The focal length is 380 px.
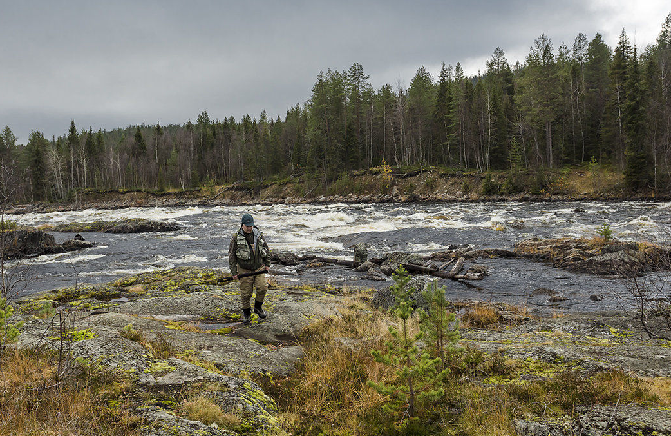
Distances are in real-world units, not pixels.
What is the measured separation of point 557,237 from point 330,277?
14.8 meters

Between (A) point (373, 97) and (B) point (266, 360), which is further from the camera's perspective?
(A) point (373, 97)

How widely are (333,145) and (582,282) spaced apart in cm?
6216

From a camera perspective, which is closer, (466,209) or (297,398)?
(297,398)

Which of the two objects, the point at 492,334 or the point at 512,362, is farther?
the point at 492,334

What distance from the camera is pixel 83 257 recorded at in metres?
25.2

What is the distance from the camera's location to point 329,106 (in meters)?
74.2

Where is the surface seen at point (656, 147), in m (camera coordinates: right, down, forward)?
(37.56, -8.26, 43.22)

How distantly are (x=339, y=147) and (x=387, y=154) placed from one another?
1044 centimetres

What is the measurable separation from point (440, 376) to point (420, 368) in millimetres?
259

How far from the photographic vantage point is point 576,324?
29.3 feet

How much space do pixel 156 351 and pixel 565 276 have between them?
15.5m

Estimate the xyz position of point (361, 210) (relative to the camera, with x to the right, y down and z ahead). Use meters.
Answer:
(3.29, -0.94, 47.03)

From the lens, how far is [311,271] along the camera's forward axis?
19.3m

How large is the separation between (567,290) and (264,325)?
11.1 metres

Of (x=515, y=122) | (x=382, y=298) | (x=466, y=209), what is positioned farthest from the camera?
(x=515, y=122)

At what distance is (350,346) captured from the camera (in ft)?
23.0

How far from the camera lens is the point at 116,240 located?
112 ft

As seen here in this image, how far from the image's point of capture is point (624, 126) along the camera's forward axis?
4840 cm

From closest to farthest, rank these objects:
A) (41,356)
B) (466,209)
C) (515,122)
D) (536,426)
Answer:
(536,426)
(41,356)
(466,209)
(515,122)

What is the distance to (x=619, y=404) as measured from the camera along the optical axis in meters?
3.97

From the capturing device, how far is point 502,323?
9947 mm

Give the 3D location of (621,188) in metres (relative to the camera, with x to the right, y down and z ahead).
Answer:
(33.10, -3.41, 42.98)
